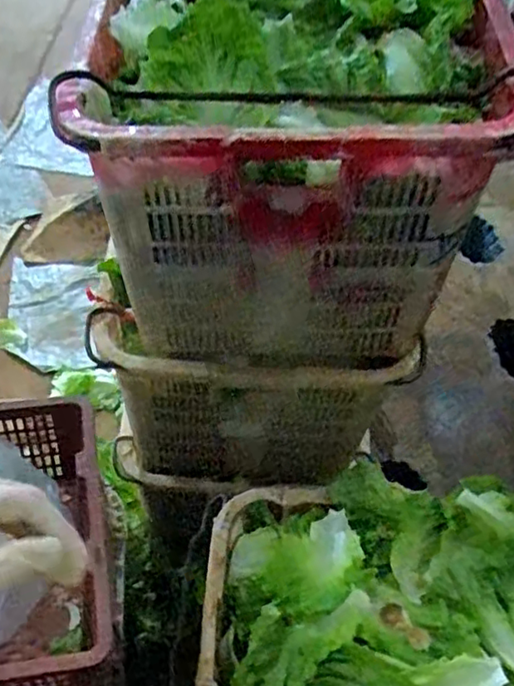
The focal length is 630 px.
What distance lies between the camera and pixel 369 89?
72.7cm

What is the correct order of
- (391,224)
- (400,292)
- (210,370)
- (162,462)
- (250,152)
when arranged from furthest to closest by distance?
(162,462), (210,370), (400,292), (391,224), (250,152)

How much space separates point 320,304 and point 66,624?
1.613 feet

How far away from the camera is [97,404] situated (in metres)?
1.65

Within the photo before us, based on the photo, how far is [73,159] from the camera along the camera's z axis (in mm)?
2333

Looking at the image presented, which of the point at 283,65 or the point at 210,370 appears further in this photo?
the point at 210,370

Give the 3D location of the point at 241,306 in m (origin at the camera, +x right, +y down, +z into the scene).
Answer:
(-0.023, -0.044, 0.831)

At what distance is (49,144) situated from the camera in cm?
237.0

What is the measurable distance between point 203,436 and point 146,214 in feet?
1.41

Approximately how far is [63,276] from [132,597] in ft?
3.48

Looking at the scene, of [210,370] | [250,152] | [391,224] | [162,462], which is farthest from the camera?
[162,462]

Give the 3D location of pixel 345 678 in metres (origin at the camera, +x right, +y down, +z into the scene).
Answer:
(0.113, 0.426, 0.766)

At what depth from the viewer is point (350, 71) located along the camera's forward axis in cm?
71.2

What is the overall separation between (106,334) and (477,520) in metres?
0.61

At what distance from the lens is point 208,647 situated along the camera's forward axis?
30.90 inches

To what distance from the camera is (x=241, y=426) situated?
3.323ft

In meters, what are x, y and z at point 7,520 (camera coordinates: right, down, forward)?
(-0.136, 0.096, 0.324)

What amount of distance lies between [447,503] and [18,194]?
194.6cm

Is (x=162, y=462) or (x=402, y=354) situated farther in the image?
(x=162, y=462)

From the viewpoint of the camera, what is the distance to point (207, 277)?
0.80m

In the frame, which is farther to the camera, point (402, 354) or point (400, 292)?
point (402, 354)

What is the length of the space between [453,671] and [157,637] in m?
0.65

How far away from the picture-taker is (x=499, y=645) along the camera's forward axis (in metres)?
0.79
